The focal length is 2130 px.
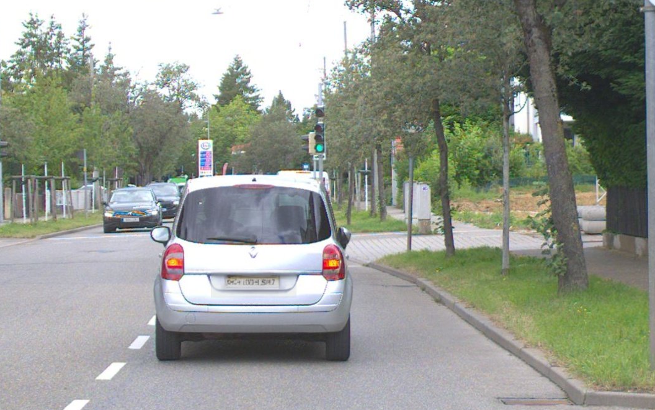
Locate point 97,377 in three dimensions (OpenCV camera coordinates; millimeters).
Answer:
(-1822, 1354, 16861)

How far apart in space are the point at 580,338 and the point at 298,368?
2.44 meters

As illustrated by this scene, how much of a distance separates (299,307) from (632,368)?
10.1ft

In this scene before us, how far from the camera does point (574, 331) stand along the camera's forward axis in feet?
62.0

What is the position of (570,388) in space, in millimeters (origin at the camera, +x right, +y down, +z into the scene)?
(1835, 1373, 15978)

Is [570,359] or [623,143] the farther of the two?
[623,143]

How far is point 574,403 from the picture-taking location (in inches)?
592

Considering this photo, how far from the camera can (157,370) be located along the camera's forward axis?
17.6 metres

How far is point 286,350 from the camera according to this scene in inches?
699

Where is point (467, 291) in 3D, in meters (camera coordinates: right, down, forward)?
(1.83, 1.12, 27.72)

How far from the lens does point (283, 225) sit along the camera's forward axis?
1707 centimetres

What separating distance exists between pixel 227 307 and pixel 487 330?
5721 mm

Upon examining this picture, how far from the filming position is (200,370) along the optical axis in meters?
17.6

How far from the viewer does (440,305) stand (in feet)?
88.0

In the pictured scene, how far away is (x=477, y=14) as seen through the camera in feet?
95.5

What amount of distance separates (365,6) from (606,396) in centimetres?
2157

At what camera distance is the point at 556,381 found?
16547 millimetres

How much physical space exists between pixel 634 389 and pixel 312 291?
3.40 metres

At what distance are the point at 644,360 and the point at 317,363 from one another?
3.67 metres
